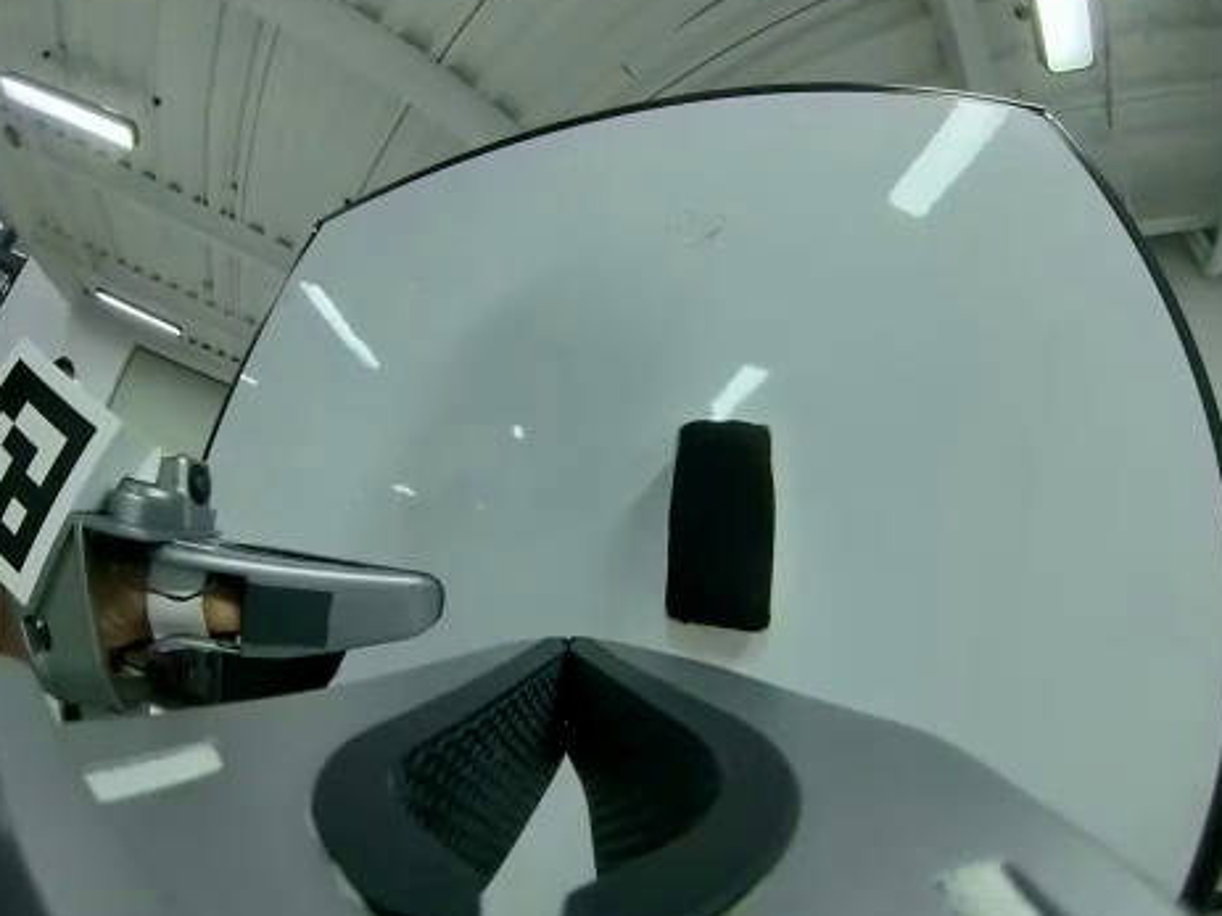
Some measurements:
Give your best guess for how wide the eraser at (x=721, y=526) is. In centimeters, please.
5.7
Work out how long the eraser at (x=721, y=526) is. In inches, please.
4.4
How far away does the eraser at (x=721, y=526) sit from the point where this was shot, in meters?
0.205
